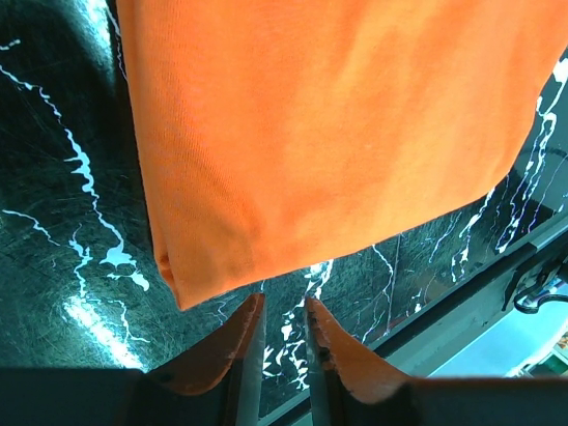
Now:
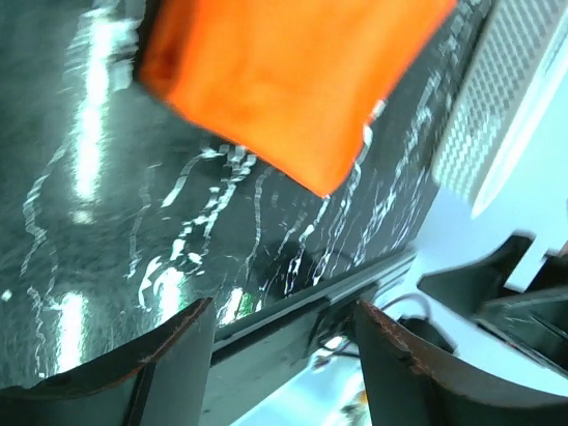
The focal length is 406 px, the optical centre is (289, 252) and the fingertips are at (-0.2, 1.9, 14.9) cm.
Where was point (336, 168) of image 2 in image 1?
[492, 167]
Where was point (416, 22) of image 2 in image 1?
out of view
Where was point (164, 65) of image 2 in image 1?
[168, 268]
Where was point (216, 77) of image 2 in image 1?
[229, 254]
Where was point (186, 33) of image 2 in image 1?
[169, 244]
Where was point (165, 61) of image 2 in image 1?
[167, 264]
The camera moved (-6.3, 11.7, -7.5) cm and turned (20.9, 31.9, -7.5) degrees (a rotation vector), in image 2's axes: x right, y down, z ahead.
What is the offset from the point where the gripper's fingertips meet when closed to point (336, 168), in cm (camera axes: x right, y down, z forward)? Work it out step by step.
Match in image 1: (492, 167)
Lens distortion: small
Without the rotation = (492, 167) rotated by (-20.9, -31.9, 7.5) degrees = (248, 332)
Parallax in y = 332 - 168 = 164 px
Pixels from centre = 332 - 252 = 80 px
Depth = (focal length * move down - pixels from centre * move ahead) / parallax = (406 * 11.7 - 80 * (-7.5)) / 164 = (4750.2 - (-600)) / 164 = 5350.2 / 164 = 32.6 cm
Right of the camera = (x - centre x) * depth / focal length = (336 - 289) * 32.6 / 406 = 3.8 cm
Down from the camera = (y - centre y) * depth / focal length = (168 - 252) * 32.6 / 406 = -6.7 cm
Offset = (right, down, depth) - fingertips = (3.8, -6.7, 32.6) - (-0.2, 1.9, 14.9) = (4.0, -8.6, 17.7) cm
Between the fingers? no
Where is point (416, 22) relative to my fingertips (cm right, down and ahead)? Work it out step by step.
Match in image 1: out of view, so can't triangulate
Depth by eye ~ 28.9 cm
Right of the camera ~ 9.1 cm
Down from the camera ~ -16.6 cm
Offset = (right, down, depth) - fingertips = (9.1, -16.6, 28.9) - (-0.2, 1.9, 14.9) = (9.3, -18.5, 14.0) cm
Between the fingers? no
